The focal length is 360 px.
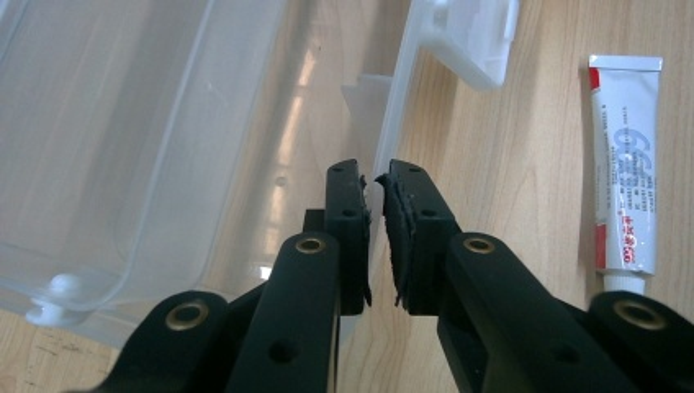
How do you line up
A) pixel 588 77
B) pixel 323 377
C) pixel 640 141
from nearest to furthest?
pixel 323 377 < pixel 640 141 < pixel 588 77

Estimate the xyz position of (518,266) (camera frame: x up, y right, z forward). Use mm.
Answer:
(-14, 33, 68)

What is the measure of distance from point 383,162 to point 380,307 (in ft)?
0.359

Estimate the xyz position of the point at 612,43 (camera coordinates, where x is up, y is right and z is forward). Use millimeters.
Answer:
(86, 152, 199)

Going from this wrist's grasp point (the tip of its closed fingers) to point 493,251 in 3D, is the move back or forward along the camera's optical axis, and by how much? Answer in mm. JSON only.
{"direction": "back", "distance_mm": 39}

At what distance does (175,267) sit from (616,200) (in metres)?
0.243

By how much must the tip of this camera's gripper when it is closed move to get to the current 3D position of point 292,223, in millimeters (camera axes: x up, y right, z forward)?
(-10, -42, 99)

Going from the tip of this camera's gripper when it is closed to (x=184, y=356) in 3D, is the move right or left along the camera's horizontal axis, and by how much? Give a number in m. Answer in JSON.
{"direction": "left", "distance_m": 0.034}

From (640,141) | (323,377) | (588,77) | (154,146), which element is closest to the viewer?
(323,377)

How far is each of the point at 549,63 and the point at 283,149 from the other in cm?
16.5

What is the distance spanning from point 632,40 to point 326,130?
0.181m

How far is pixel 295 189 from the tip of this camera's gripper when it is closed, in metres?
0.111

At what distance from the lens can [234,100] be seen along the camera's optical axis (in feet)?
0.772

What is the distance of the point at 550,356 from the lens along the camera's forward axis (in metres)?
0.049

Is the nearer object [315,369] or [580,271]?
[315,369]

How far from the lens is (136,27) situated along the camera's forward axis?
0.866 ft

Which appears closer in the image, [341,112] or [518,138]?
[518,138]

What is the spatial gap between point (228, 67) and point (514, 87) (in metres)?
0.184

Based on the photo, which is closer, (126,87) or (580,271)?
(580,271)

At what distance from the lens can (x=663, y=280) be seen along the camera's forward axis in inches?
6.77

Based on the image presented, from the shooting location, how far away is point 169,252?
22.2cm

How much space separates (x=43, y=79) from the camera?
268 millimetres

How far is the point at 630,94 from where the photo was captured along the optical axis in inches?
7.12

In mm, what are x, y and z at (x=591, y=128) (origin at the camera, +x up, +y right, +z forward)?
(37, 135, 192)

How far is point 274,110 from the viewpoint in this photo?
0.229m

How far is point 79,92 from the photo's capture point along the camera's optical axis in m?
0.260

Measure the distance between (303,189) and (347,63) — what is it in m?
0.086
